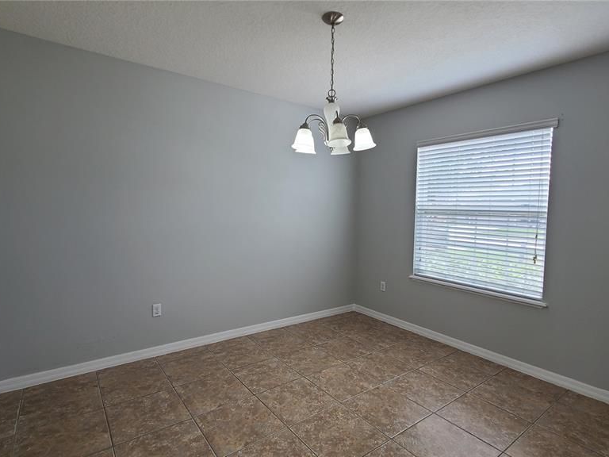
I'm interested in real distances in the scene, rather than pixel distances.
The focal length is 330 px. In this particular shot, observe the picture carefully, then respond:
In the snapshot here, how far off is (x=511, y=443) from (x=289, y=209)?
284 cm

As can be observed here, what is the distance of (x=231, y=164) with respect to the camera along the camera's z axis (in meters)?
3.44

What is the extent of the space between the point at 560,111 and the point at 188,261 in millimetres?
3476

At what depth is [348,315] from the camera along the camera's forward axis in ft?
14.2

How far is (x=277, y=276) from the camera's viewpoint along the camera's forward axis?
3.84 metres

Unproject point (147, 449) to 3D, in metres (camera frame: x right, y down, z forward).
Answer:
(-0.89, 1.25, 1.91)

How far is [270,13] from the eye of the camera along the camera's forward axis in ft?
6.79

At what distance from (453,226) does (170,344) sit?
302 cm

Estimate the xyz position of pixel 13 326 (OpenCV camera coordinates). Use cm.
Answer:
(-213, 72, 253)

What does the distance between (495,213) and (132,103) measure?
3.36 m

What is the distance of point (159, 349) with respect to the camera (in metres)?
3.12

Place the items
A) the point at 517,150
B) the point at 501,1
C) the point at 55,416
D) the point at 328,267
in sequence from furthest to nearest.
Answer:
the point at 328,267 → the point at 517,150 → the point at 55,416 → the point at 501,1

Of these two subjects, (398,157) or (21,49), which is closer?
(21,49)

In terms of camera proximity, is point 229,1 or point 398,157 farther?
point 398,157

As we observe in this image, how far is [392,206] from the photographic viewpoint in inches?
157

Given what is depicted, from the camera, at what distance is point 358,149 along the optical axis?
228 cm

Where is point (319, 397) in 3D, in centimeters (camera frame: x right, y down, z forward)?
(11, 124, 242)

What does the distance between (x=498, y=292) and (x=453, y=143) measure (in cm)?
152

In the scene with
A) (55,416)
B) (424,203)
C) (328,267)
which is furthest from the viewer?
(328,267)

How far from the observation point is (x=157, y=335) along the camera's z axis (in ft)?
10.2

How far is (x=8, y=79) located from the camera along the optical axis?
8.05ft

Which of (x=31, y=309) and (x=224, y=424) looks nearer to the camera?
(x=224, y=424)

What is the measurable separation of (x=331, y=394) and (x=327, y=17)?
2587mm
